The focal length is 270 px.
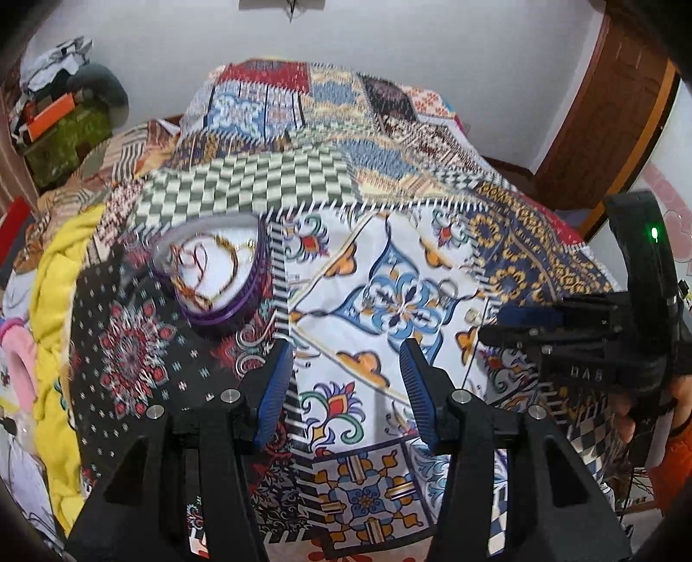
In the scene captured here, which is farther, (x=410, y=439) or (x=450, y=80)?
(x=450, y=80)

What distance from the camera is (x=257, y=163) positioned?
0.277 meters

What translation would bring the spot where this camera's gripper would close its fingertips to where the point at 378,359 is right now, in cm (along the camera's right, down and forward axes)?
(2.3, 2.2, 5.2)

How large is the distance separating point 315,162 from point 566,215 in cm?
172.9

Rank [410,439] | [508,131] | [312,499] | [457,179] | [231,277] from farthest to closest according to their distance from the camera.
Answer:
1. [508,131]
2. [457,179]
3. [231,277]
4. [410,439]
5. [312,499]

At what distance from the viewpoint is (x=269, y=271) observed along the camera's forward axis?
21.5cm

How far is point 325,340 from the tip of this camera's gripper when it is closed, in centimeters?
5.7

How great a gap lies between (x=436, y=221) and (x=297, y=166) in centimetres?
15.8

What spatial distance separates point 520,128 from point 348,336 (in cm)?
218.7

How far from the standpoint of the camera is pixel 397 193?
27.7 cm

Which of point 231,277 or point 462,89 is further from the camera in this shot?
point 462,89

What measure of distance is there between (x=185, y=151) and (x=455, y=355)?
0.489 meters

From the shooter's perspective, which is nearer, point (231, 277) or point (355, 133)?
point (231, 277)

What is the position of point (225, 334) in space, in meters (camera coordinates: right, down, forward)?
(-0.087, 0.040, 0.174)

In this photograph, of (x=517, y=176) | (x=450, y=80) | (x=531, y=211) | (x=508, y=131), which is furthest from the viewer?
(x=517, y=176)

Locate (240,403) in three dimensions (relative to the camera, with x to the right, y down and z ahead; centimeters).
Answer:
(-3.2, 3.8, 6.9)

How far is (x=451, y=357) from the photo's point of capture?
0.190 m

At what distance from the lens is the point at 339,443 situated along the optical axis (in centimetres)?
14.0

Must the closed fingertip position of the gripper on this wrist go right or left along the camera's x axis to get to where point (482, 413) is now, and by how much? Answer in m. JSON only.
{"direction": "right", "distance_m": 0.040}

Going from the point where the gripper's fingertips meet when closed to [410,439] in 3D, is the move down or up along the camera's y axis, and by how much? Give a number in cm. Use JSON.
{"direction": "down", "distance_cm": 7.0}

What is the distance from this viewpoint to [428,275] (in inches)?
9.32

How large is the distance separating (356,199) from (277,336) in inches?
5.91

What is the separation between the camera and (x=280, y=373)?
9.4 cm

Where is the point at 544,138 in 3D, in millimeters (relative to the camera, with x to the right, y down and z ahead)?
(1642, -1168, 1517)

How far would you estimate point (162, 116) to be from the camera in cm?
102.5

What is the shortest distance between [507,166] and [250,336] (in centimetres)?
233.1

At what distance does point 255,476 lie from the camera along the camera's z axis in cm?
11.5
